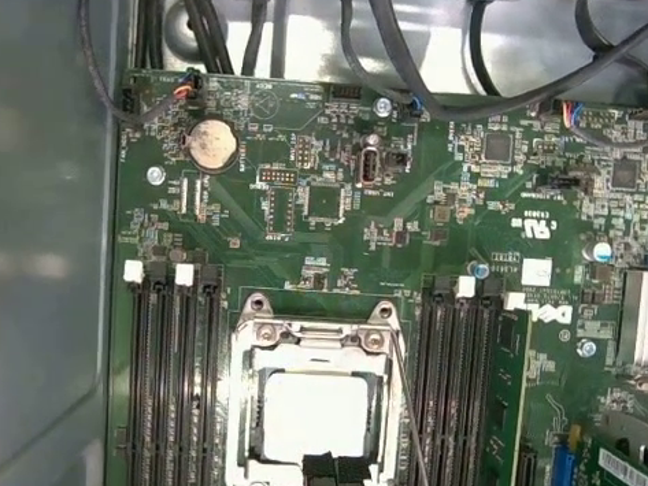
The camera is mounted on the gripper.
the cpu @ <314, 415> depth value: 232 millimetres
the cpu @ <314, 415> to point <174, 34> straight line: 182 millimetres
distance point <228, 129> to the thin socket lever @ <421, 477>: 176 millimetres
lens-to-point <174, 34> distance: 247 millimetres
the thin socket lever @ <421, 477> depth from viewpoint: 243 millimetres
camera range to point <237, 419>: 236 millimetres
point <162, 367> depth from viewpoint: 233 millimetres
